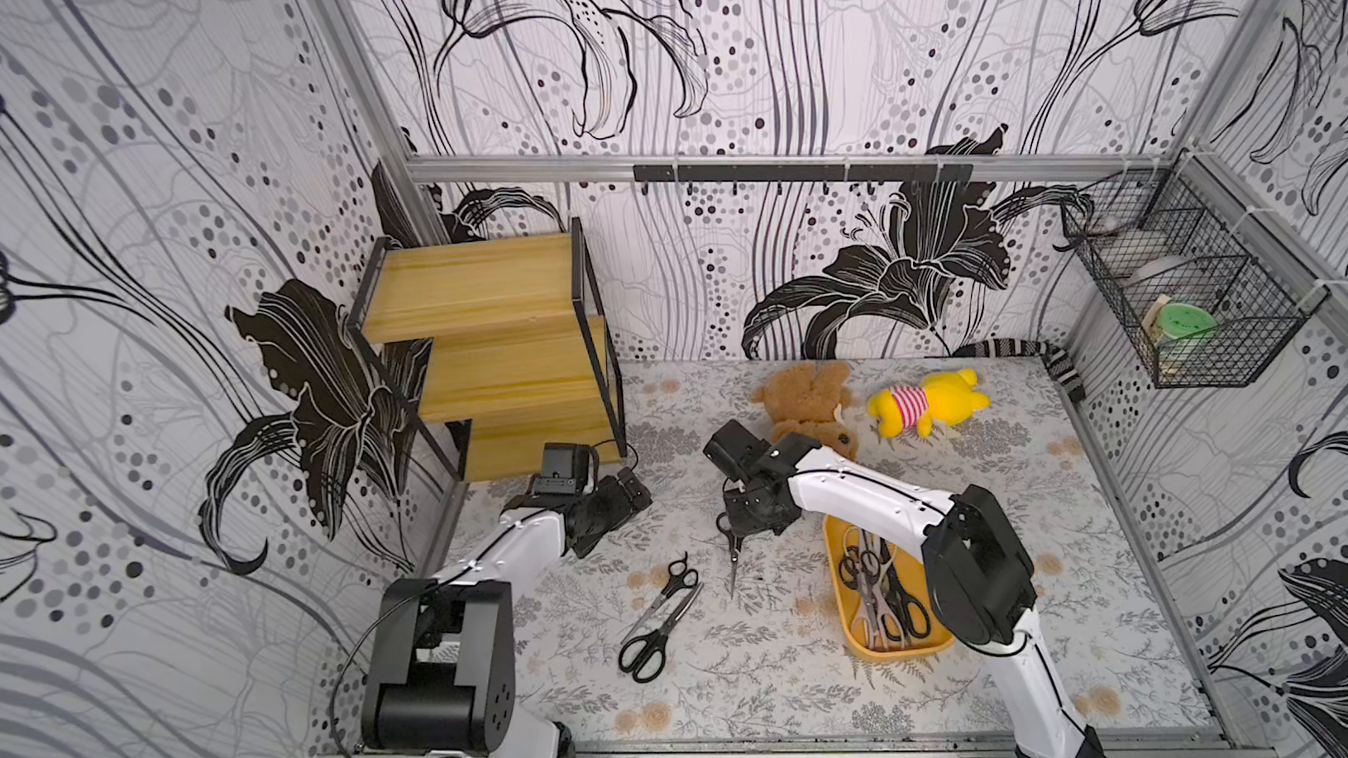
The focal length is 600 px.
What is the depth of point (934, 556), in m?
0.533
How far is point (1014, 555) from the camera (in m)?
0.576
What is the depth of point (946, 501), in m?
0.579
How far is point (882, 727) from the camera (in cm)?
80.3
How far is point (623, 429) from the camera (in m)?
1.118
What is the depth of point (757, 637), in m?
0.883
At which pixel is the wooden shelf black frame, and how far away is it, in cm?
(521, 379), 103.1 cm
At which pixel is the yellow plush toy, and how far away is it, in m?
(920, 412), 1.084 m
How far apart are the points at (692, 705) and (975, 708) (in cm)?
38.3
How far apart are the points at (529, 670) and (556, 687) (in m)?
0.049
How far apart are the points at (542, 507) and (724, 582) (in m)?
0.370
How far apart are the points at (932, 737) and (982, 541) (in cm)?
37.7
